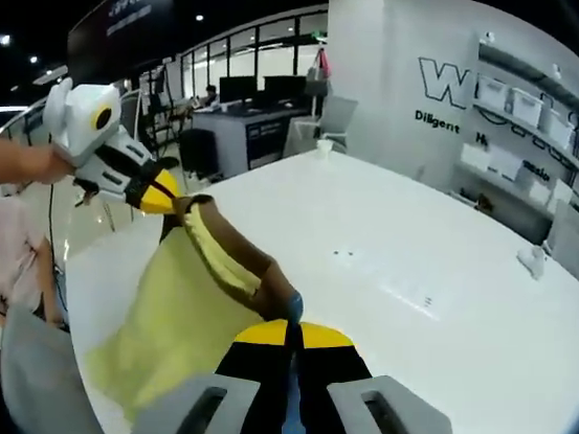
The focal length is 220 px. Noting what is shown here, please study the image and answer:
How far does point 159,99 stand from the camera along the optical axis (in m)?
2.35

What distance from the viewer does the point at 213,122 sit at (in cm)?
226.4

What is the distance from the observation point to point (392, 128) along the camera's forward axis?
221.2cm

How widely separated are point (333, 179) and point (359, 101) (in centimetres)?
188.0

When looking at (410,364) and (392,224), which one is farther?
(392,224)

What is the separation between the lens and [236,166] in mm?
2335

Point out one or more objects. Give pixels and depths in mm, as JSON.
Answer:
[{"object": "white table", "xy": [435, 272], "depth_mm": 420}]

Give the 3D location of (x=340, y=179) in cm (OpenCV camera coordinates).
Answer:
(18.8, -13.8, 79.1)

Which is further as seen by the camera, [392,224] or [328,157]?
[328,157]

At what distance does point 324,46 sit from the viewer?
2.03 m

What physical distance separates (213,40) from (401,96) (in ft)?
15.75

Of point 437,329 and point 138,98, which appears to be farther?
point 138,98

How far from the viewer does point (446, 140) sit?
1842 mm

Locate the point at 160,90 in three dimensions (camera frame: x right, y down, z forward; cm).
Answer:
(-165.8, -163.9, 215.5)

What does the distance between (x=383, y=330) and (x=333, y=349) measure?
31.2 centimetres

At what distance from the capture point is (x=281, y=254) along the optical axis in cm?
46.7

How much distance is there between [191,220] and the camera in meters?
0.18

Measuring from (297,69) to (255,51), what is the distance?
46.36 inches
